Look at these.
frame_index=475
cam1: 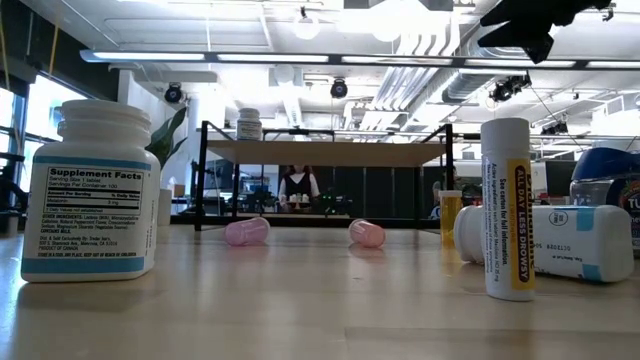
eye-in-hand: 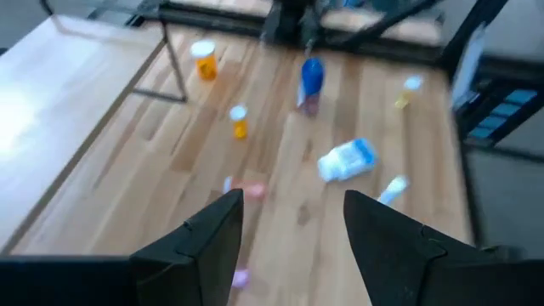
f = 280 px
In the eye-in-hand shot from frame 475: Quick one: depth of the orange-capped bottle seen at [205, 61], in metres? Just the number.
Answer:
0.541
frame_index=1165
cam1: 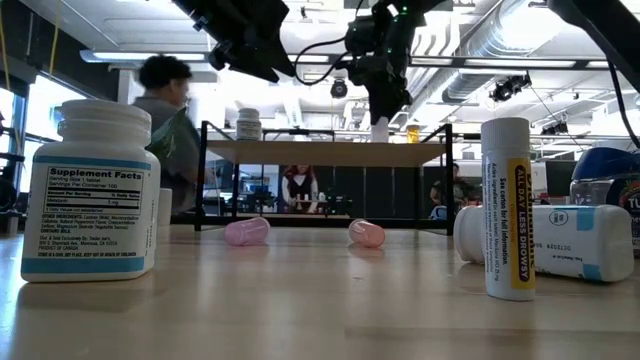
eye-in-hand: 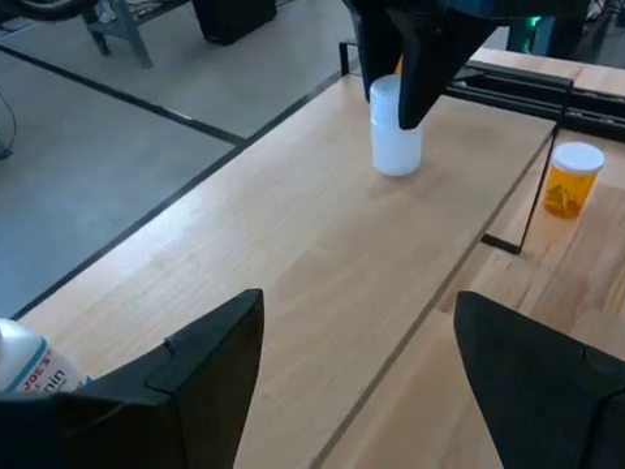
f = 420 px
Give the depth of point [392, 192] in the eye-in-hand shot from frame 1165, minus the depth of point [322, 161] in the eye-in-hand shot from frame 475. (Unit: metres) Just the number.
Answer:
-0.166
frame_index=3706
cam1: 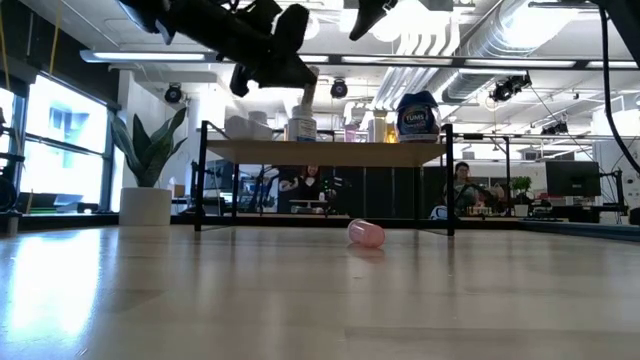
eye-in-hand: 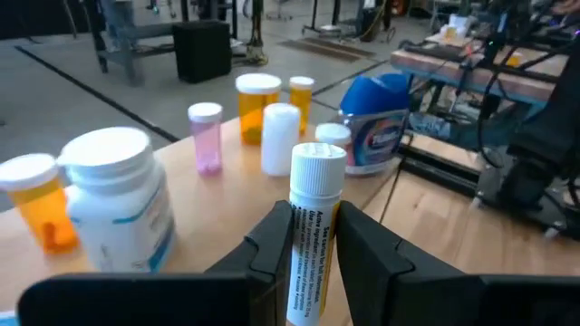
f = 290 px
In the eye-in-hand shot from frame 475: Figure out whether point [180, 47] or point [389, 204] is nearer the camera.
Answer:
point [389, 204]
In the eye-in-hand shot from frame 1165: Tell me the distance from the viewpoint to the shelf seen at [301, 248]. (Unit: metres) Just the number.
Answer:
0.264
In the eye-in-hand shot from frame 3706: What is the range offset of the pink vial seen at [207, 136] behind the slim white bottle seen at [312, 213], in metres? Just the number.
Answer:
0.149
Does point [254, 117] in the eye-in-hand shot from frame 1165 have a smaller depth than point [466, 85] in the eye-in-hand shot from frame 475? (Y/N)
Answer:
N
